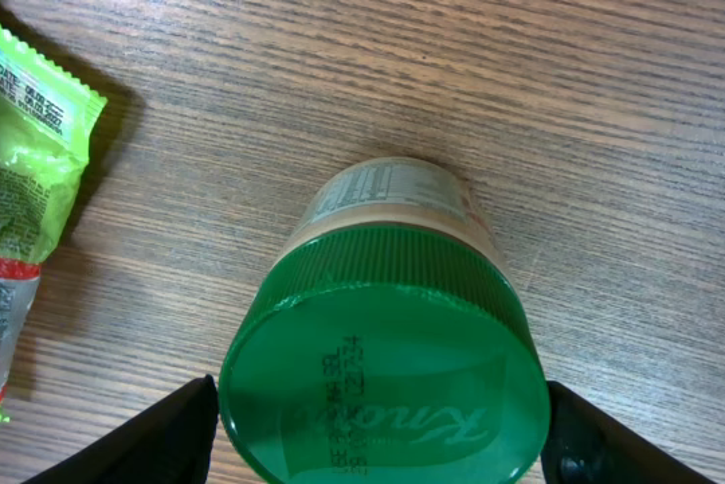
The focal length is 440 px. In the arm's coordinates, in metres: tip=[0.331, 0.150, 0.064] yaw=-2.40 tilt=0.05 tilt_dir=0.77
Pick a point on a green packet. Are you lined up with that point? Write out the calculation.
Green packet: at (4, 162)
Where the gripper would land: (374, 400)
Offset right in the image ~ -0.130 m
Offset up in the image ~ 0.034 m
Image right, in the arm's axes = (cos(yaw), sin(yaw)) = (cos(-2.40), sin(-2.40)) = (-0.737, -0.675)
Image up, in the arm's axes = (-sin(yaw), cos(yaw)) = (0.675, -0.737)
Move = offset right * image right + offset up * image up = -0.130 * (-0.737, -0.675) + 0.034 * (0.675, -0.737) = (0.119, 0.063) m
New position = tip + move = (0.331, 0.150) + (0.119, 0.063) = (0.450, 0.213) m
Length of the move = sqrt(0.119**2 + 0.063**2) = 0.135 m
Lined up (within 0.02 m)? 0.135 >= 0.02, so no
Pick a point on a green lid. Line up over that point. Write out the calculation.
Green lid: at (381, 377)
Where the gripper would land: (374, 400)
Offset right in the image ~ 0.001 m
Offset up in the image ~ 0.015 m
Image right, in the arm's axes = (cos(yaw), sin(yaw)) = (cos(-2.40), sin(-2.40)) = (-0.737, -0.675)
Image up, in the arm's axes = (-sin(yaw), cos(yaw)) = (0.675, -0.737)
Move = offset right * image right + offset up * image up = 0.001 * (-0.737, -0.675) + 0.015 * (0.675, -0.737) = (0.009, -0.012) m
New position = tip + move = (0.331, 0.150) + (0.009, -0.012) = (0.340, 0.138) m
Length of the move = sqrt(0.009**2 + (-0.012)**2) = 0.015 m
Lined up before the move (within 0.02 m)? 0.015 < 0.02, so yes
